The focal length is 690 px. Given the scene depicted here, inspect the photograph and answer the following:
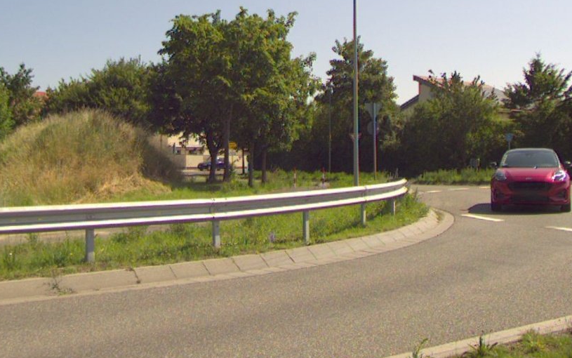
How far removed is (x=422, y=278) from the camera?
332 inches

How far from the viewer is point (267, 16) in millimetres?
33990

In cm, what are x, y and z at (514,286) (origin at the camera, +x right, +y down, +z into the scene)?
(241, 109, 791)

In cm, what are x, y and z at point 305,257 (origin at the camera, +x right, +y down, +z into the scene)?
(24, 104, 982)

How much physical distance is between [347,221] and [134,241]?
391 centimetres

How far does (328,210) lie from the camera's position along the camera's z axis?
15.7m

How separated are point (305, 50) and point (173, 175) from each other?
34.1ft

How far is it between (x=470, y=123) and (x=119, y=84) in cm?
2589

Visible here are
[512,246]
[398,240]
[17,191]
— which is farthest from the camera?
[17,191]

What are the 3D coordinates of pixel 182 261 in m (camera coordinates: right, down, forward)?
(-1.33, 1.00, 8.68)

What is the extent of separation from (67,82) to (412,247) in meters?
44.2

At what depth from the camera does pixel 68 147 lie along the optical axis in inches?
954

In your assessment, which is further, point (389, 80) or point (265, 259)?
point (389, 80)

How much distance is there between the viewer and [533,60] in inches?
1922

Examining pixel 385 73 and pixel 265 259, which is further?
pixel 385 73

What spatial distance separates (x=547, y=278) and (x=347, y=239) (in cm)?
355

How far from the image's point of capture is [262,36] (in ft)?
96.0

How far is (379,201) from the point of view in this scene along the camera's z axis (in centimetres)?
1500

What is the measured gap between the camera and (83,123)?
26618mm

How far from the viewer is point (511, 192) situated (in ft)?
59.7

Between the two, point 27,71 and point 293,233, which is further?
point 27,71

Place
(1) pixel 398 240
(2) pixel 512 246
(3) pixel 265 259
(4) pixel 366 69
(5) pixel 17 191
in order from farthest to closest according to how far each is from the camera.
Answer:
(4) pixel 366 69
(5) pixel 17 191
(1) pixel 398 240
(2) pixel 512 246
(3) pixel 265 259

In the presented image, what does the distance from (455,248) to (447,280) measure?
2.49 metres
